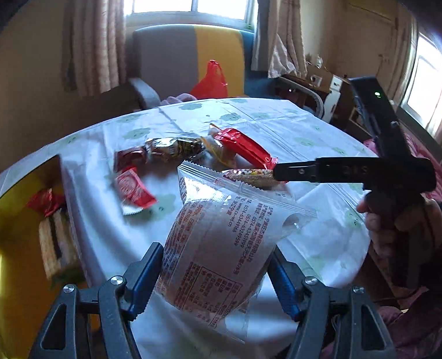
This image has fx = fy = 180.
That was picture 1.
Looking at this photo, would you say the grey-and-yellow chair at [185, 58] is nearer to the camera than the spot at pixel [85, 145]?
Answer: No
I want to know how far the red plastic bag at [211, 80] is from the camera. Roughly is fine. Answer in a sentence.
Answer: The camera is separated from the red plastic bag at [211, 80] by 74 cm.
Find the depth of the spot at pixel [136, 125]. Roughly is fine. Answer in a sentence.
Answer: From the look of it, the spot at pixel [136, 125] is 38 cm from the camera.
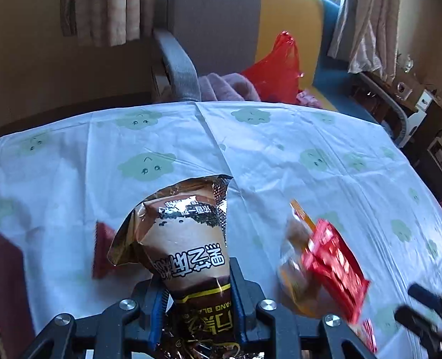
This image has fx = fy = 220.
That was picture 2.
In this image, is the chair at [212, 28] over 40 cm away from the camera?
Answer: Yes
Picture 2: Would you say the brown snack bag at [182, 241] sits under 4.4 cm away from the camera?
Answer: No
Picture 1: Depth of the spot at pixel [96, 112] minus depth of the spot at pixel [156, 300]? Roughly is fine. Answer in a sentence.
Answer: The depth of the spot at pixel [96, 112] exceeds that of the spot at pixel [156, 300] by 89 cm.
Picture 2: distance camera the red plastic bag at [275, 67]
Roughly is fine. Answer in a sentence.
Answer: Measured from the camera, the red plastic bag at [275, 67] is 58 cm away.
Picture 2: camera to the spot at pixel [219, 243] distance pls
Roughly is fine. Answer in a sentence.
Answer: The camera sees the spot at pixel [219, 243] at a depth of 10 cm.
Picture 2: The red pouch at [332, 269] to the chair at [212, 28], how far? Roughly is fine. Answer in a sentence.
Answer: In the real scene, the red pouch at [332, 269] and the chair at [212, 28] are separated by 94 cm, point to point.
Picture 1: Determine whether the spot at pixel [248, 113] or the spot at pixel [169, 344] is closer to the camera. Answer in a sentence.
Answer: Between the spot at pixel [169, 344] and the spot at pixel [248, 113], the nearer to the camera turns out to be the spot at pixel [169, 344].
